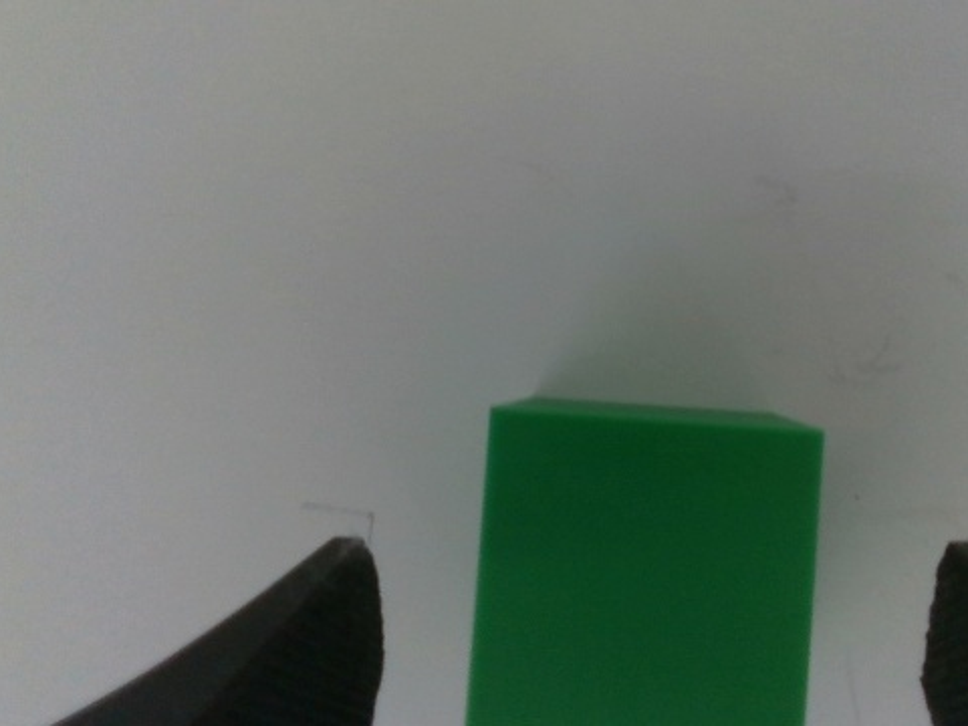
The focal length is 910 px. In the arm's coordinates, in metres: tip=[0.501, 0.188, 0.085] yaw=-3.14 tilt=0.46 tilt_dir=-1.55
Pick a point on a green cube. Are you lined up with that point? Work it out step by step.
Green cube: pixel (648, 561)
Spot straight below the gripper: (645, 599)
Error right in the image ~ 0.000 m
Error up in the image ~ 0.006 m
Image right, in the arm's axes = (cos(yaw), sin(yaw)) = (cos(-3.14), sin(-3.14)) = (-1.000, -0.002)
Image up, in the arm's axes = (-sin(yaw), cos(yaw)) = (0.002, -1.000)
Move = error right * image right + error up * image up = 0.000 * (-1.000, -0.002) + 0.006 * (0.002, -1.000) = (0.000, -0.006) m
New position = tip + move = (0.501, 0.188) + (0.000, -0.006) = (0.501, 0.182) m
Distance to move = sqrt(0.000**2 + (-0.006)**2) = 0.006 m
Lined up (within 0.02 m)? 0.006 < 0.02, so yes
